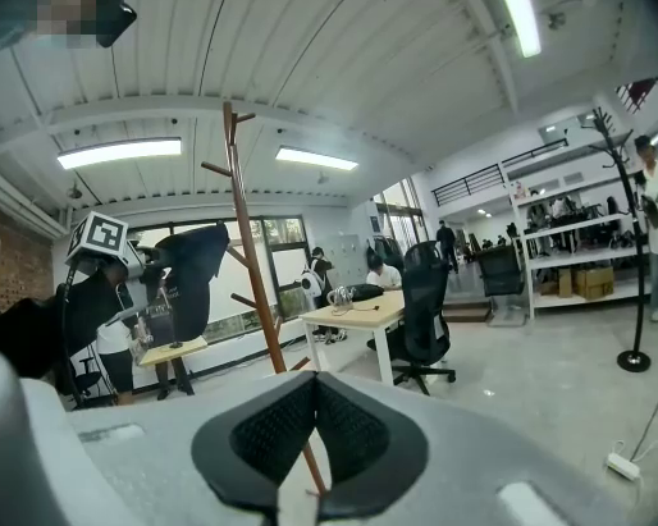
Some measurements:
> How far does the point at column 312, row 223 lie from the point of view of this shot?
Roughly 13.5 feet from the viewpoint.
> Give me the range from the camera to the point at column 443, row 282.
4.0 feet.
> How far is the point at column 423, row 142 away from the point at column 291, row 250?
~10.2 feet
